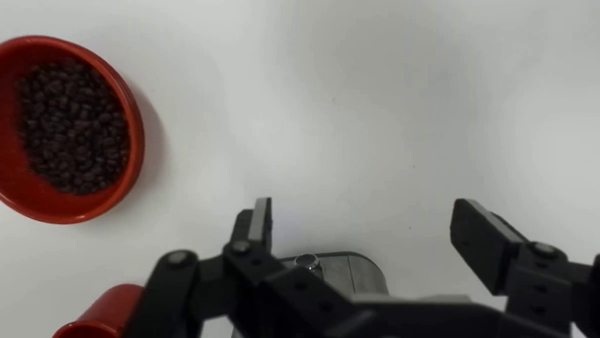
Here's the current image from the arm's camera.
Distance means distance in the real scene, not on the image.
What is the direct line distance between the spot at (437, 254) and the spot at (345, 171)?
Answer: 5.3 inches
What is the direct line distance between the spot at (448, 148) and the spot at (85, 60)?
Answer: 14.0 inches
What is the direct line distance between the spot at (478, 256) and the spot at (400, 182)?
Answer: 9.3 inches
distance from camera to the spot at (478, 256)?
Answer: 5.8 inches
Tell me the distance between the camera and the spot at (85, 60).
Answer: 13.2 inches
